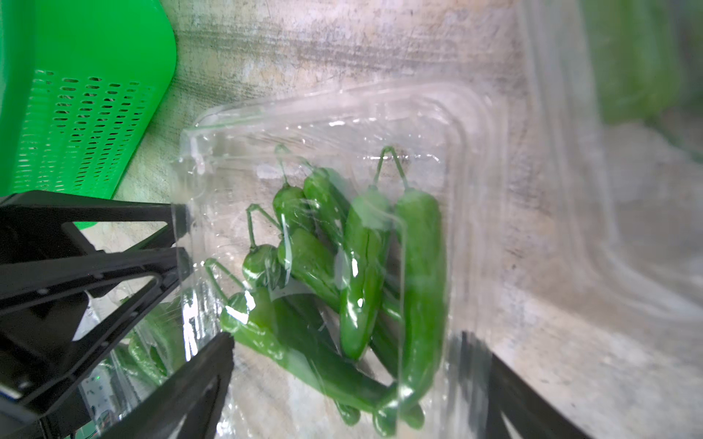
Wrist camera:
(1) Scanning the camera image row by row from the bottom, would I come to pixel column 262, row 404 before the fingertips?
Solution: yes
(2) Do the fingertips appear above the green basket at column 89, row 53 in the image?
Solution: no
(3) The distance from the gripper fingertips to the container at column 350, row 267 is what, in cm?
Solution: roughly 3.0 cm
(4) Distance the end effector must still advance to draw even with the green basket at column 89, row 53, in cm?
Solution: roughly 11.5 cm
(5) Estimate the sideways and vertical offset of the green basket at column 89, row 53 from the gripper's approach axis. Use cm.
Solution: left 16.1 cm; up 10.1 cm
